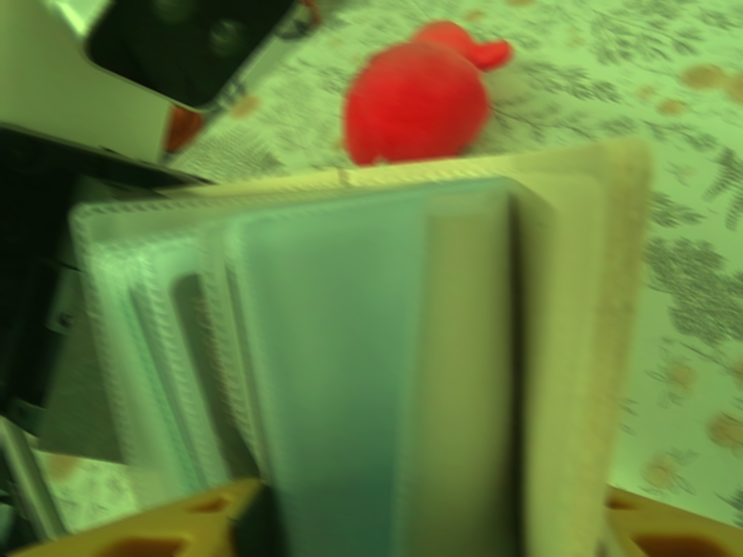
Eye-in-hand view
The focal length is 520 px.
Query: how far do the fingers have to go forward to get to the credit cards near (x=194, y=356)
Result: About 0.008 metres along the axis.
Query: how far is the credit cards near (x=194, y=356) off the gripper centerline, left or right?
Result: Approximately 0.037 metres to the left.
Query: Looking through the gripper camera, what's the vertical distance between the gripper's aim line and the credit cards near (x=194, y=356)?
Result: It's 0.026 metres up.
